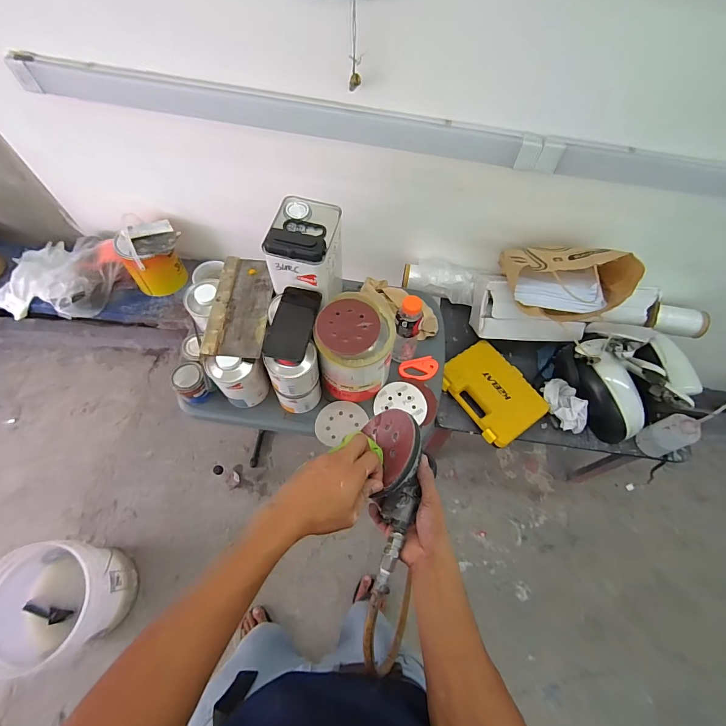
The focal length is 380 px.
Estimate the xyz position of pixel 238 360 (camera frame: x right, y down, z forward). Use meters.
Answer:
(-0.247, -0.004, 0.772)

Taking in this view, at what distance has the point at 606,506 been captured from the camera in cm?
143.7

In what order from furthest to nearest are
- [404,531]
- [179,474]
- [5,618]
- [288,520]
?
[179,474], [5,618], [404,531], [288,520]

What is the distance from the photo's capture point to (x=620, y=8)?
31.64 inches

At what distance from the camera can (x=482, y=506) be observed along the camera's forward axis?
56.54 inches

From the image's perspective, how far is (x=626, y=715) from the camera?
117.6cm

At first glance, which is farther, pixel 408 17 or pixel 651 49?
pixel 408 17

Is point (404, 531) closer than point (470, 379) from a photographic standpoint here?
Yes

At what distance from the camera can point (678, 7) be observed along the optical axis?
732 mm

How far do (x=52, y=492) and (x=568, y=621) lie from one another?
1949 mm

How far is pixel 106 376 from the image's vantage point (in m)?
1.66

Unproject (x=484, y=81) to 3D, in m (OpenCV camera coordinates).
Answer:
(0.349, -0.799, 1.068)

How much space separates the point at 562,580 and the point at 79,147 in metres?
2.16

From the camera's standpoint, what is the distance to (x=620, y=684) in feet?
3.94

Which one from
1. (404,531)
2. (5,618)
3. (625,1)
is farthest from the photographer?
(5,618)

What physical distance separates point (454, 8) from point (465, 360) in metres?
0.90

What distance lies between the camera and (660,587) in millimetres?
1338

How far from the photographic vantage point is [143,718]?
11.15 inches

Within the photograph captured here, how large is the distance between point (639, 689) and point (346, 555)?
1.06 meters

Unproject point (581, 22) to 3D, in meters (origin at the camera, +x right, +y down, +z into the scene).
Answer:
(0.516, -0.797, 0.870)

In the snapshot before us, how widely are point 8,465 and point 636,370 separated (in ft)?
7.21

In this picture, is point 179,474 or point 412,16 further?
point 179,474

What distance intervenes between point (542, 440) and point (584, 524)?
0.67m
